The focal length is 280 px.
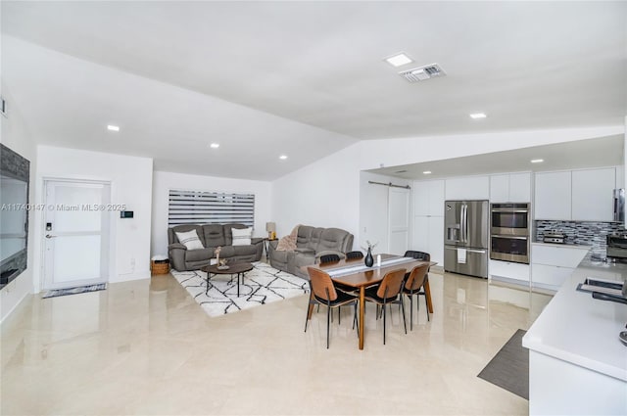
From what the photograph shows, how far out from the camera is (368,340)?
309cm

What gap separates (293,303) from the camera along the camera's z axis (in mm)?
4211

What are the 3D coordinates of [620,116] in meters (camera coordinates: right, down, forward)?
(2.99, -0.89, 2.68)

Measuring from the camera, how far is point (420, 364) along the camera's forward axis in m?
2.61

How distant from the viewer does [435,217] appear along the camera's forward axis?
6.60m

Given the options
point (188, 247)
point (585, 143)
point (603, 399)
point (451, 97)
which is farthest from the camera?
point (188, 247)

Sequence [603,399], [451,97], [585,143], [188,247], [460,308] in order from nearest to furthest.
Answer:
[603,399] → [451,97] → [585,143] → [460,308] → [188,247]

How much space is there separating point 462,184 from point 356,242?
273cm

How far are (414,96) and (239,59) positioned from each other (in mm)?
1726

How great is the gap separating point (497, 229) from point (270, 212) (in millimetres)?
5863

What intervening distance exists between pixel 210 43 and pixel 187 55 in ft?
1.17

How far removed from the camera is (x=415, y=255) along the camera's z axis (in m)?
4.34

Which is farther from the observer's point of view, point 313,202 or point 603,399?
point 313,202

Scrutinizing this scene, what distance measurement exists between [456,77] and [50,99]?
4.41 meters

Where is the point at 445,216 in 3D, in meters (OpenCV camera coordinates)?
(3.02, 0.20, 6.31)

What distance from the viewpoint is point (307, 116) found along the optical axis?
12.7 feet

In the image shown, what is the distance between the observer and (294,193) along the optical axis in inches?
298

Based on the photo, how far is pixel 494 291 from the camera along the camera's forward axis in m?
4.92

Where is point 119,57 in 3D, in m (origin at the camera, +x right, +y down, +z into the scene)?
(-1.73, -1.34, 2.44)

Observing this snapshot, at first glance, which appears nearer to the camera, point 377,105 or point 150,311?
point 377,105

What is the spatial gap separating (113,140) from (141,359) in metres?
3.62

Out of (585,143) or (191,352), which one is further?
(585,143)

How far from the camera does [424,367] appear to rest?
256 centimetres
